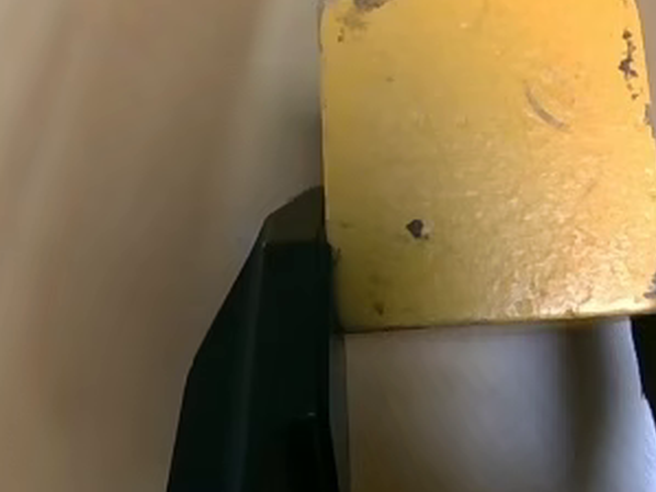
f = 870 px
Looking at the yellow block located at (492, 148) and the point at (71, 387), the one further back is the point at (71, 387).
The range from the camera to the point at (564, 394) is 14.2 centimetres.
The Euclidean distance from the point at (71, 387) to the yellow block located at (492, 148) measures 8.3 centimetres.
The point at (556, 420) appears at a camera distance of 14.1 centimetres.
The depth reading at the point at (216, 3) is 15.9 centimetres.
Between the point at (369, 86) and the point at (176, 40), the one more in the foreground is the point at (369, 86).
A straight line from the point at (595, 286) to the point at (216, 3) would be 9.2 centimetres long.
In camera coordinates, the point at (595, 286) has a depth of 10.2 centimetres.
